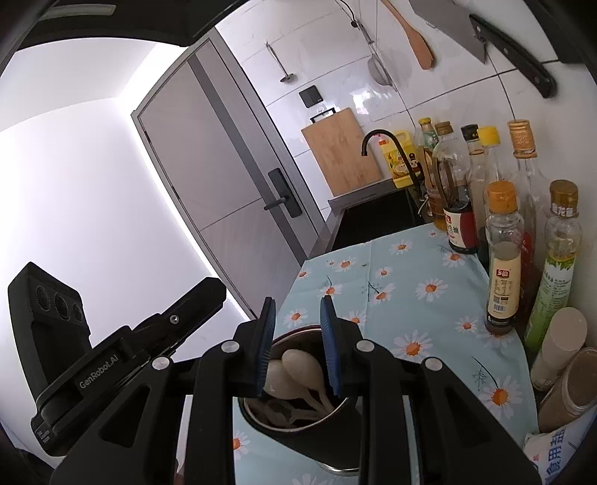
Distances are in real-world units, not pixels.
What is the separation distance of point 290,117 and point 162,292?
4.220 feet

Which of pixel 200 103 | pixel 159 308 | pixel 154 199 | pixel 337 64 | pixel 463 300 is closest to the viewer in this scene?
pixel 463 300

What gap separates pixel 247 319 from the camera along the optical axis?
1.83 metres

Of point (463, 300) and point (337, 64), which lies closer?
point (463, 300)

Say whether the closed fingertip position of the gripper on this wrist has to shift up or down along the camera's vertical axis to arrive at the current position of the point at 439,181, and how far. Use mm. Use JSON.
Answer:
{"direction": "up", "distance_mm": 160}

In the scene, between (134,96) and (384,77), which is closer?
(384,77)

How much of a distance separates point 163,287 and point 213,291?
4.751ft

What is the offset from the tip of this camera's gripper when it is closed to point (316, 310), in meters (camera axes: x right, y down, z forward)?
(0.044, 0.100, 0.355)

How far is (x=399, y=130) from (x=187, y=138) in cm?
120.5

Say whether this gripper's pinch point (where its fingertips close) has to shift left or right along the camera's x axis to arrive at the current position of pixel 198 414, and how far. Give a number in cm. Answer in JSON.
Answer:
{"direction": "left", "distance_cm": 2.8}

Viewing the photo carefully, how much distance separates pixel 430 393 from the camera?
0.05 meters

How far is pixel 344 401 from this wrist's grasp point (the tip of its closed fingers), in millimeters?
67

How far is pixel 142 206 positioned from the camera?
50.38 inches

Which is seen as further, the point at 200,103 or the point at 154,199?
the point at 154,199

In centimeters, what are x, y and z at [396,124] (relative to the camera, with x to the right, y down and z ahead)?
(44.6, -54.9, 84.2)

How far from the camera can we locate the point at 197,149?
4.003 ft

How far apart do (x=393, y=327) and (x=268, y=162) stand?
1.03 metres

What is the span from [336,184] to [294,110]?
0.42 meters

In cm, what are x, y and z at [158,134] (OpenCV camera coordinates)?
(-95.0, -78.0, 122.4)

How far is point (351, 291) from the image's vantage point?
48.4cm

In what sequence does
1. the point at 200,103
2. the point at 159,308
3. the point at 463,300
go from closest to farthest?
the point at 463,300 < the point at 200,103 < the point at 159,308

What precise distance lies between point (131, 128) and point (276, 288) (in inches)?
65.53

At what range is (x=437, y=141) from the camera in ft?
1.31

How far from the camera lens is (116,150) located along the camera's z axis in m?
1.12

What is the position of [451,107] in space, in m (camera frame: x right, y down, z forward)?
(0.336, -0.303, 0.339)

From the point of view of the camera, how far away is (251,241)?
1439 mm

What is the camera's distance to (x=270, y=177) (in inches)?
46.12
